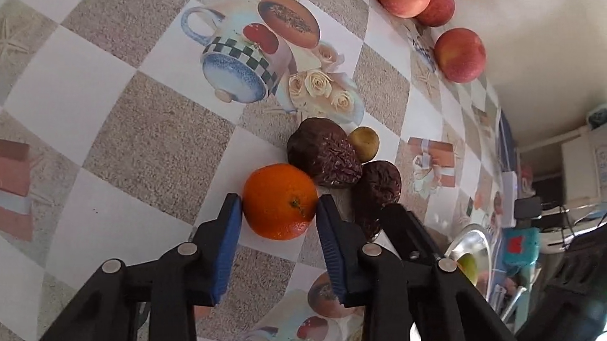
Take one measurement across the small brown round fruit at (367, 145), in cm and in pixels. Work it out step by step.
Real size ≈ 2.3 cm
Endpoints: (357, 127), (374, 157)
Size in pixels = √((374 - 357)² + (157 - 127)²) = 34 px
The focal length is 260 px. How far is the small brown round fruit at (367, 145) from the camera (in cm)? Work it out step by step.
Distance from the camera = focal length · real size / size in pixels = 260 · 2.3 / 34 = 17.6 cm
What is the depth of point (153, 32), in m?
0.132
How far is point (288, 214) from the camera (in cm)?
11.4
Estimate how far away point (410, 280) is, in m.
0.069
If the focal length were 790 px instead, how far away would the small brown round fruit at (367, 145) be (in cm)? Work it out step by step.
Distance from the camera = focal length · real size / size in pixels = 790 · 2.3 / 34 = 53.4 cm
